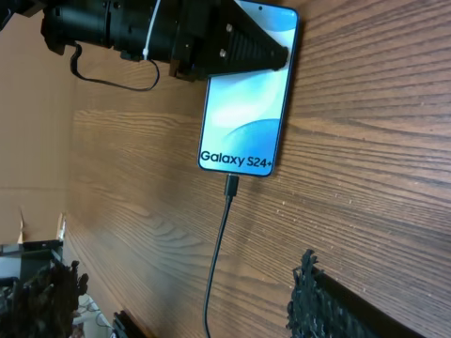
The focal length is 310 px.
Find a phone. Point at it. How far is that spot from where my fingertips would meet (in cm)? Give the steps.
Where the fingertips would meet: at (187, 279), depth ≈ 9.5 cm
Phone: at (245, 99), depth ≈ 29.8 cm
Forward = object depth − fingertip depth = 29.8 − 9.5 = 20.3 cm
Right of the fingertips ≈ 5.7 cm
Down from the fingertips ≈ -10.1 cm
Total distance = √(forward² + right² + down²) = √(20.3² + 5.7² + (-10.1)²) = 23.4 cm
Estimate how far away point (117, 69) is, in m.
0.629
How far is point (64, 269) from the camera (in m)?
0.086
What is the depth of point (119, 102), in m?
0.614
